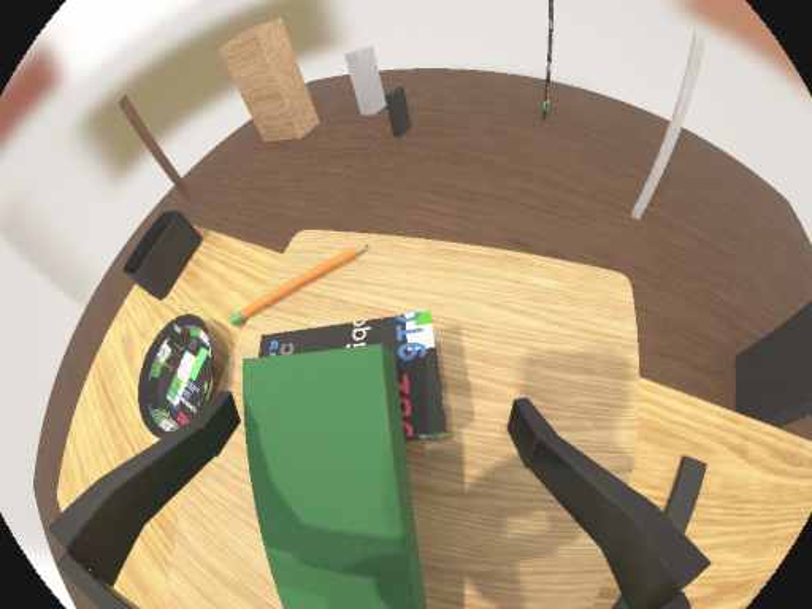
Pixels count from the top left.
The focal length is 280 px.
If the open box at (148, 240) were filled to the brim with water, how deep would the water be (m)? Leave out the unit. 0.047
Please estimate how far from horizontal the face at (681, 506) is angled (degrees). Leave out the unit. 1
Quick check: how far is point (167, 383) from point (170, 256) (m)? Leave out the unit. 0.149
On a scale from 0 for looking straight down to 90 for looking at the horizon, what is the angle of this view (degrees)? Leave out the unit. 31
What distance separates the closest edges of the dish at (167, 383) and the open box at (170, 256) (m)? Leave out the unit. 0.078
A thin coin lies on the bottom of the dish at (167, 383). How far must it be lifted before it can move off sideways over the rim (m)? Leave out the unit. 0.015
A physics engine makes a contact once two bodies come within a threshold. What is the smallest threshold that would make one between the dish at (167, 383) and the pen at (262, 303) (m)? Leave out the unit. 0.020
